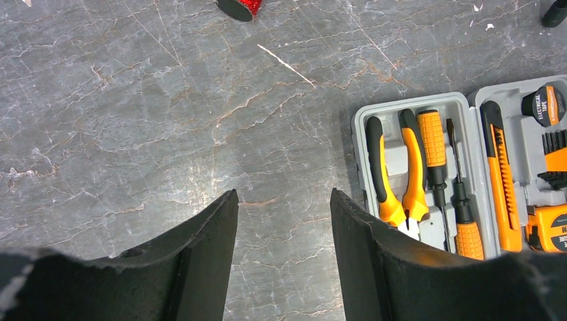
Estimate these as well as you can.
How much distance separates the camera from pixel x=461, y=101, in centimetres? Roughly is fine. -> 29 centimetres
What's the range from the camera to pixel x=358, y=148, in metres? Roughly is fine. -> 0.27 metres
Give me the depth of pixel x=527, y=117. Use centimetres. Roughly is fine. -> 30 centimetres
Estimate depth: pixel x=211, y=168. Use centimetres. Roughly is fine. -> 27 centimetres
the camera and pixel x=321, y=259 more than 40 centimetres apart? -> No
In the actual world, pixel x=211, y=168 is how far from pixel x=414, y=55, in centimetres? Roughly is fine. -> 24 centimetres
